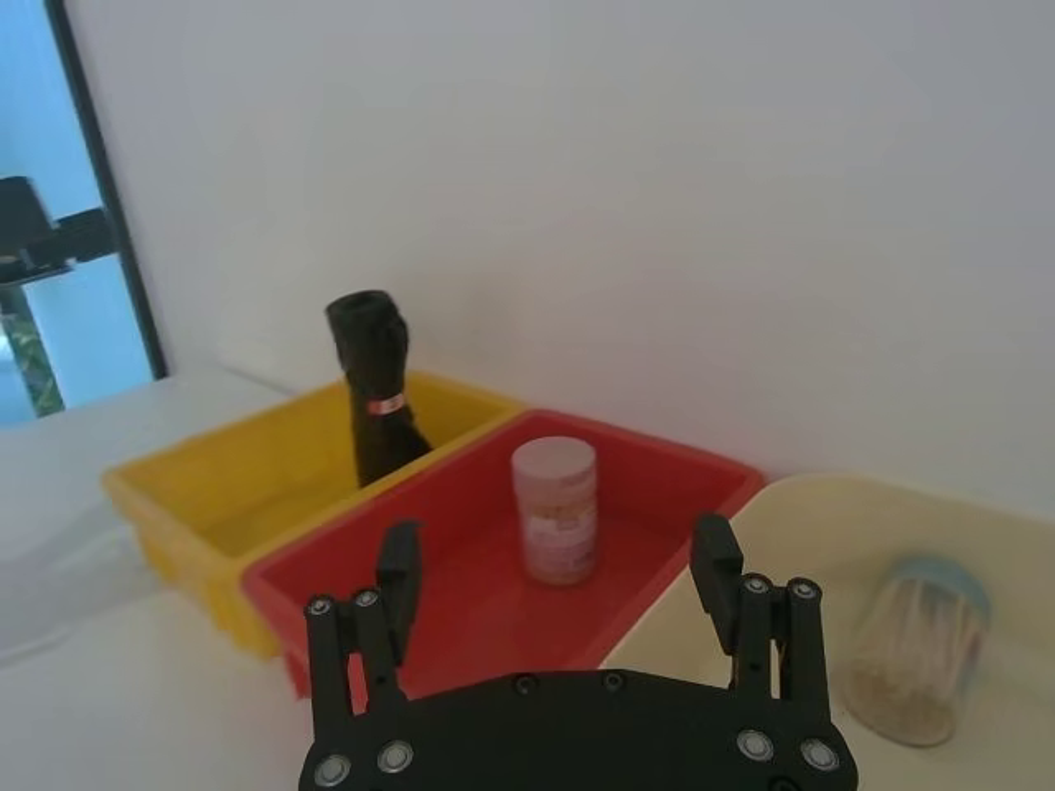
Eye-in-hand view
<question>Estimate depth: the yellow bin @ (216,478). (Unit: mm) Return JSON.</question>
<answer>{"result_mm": 477}</answer>
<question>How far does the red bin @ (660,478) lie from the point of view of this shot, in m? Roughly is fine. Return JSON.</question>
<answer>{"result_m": 0.41}</answer>
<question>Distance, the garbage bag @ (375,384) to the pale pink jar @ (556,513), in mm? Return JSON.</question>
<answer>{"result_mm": 156}</answer>
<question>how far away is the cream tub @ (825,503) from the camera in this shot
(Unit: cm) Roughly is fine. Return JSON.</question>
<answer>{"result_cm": 36}</answer>
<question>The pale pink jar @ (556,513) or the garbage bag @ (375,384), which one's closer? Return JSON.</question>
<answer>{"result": "pale pink jar"}</answer>
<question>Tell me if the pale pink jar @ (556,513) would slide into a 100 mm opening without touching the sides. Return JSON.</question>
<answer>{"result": true}</answer>
